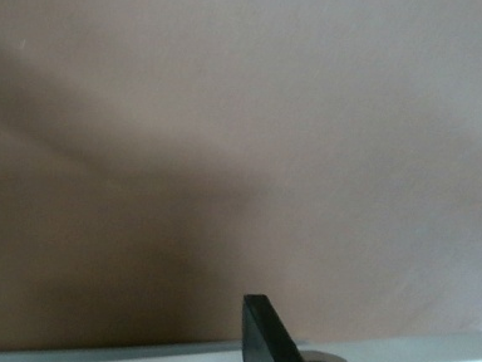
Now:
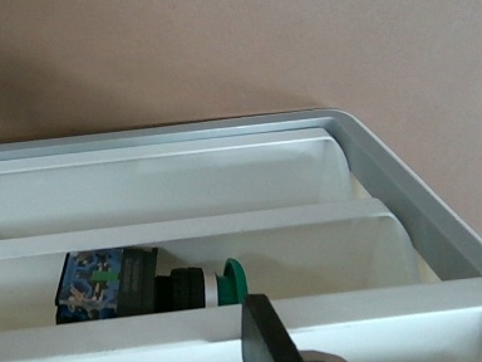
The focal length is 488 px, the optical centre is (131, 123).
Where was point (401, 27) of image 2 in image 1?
[354, 290]
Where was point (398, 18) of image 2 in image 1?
[352, 284]
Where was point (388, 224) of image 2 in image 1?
out of view
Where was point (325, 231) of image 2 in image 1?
out of view
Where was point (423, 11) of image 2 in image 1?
[371, 281]
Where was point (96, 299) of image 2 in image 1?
out of view
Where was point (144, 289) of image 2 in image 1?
out of view
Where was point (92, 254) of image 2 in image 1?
out of view
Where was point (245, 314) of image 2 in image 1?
on the gripper
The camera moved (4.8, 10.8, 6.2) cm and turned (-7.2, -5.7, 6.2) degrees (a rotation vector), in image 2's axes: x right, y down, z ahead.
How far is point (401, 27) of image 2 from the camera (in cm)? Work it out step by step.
Match in image 1: (354, 290)
Lens distortion: small
Without the rotation = (354, 290) rotated by (7.2, 5.7, -6.2) degrees = (421, 203)
Parallax in y = 203 - 27 = 176 px
Pixels from centre = 203 - 123 = 80 px
Depth = (focal length * move down - pixels from centre * move ahead) / parallax = (488 * 10.8 - 80 * 6.2) / 176 = (5270.4 - 496) / 176 = 4774.4 / 176 = 27.1 cm
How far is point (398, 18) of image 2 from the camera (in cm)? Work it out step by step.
Match in image 1: (352, 284)
Lens distortion: small
Without the rotation = (352, 284) rotated by (7.2, 5.7, -6.2) degrees = (419, 197)
Parallax in y = 197 - 18 = 179 px
Pixels from centre = 197 - 123 = 74 px
Depth = (focal length * move down - pixels from centre * move ahead) / parallax = (488 * 10.8 - 74 * 6.2) / 179 = (5270.4 - 458.8) / 179 = 4811.6 / 179 = 26.9 cm
